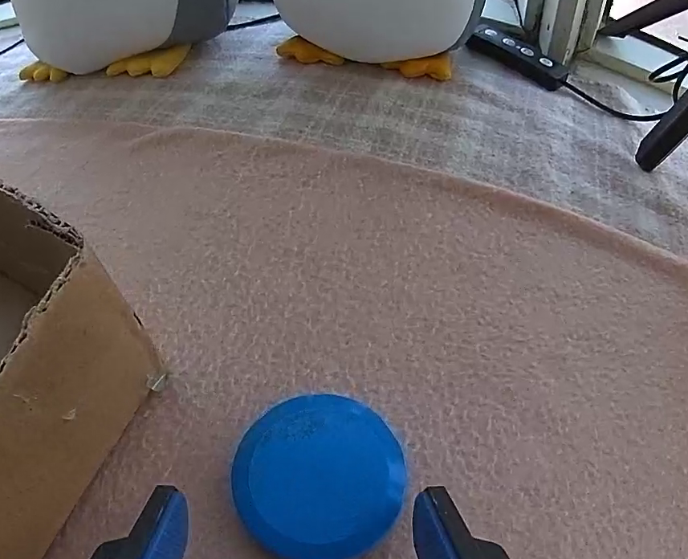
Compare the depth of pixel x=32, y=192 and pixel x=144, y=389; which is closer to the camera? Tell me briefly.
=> Pixel x=144, y=389 is closest.
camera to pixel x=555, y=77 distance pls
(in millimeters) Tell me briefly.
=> 266 mm from the camera.
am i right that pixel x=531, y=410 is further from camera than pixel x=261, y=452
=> Yep
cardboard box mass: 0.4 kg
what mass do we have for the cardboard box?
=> 0.4 kg
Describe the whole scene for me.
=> A blue round object sits between two gripper fingers on a pinkish fuzzy cloth, with an open cardboard box off to the left. Behind the cloth, on a grey woven fabric, are the lower parts of two white and grey plush toys with yellow-orange feet. A black power strip and cable are at the back right.
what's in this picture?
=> A gripper's view of a blue round object and a cardboard box on a pink cloth, with two plush toys and a power strip in the background.
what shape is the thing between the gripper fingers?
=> It's round, like a disc seen from above.
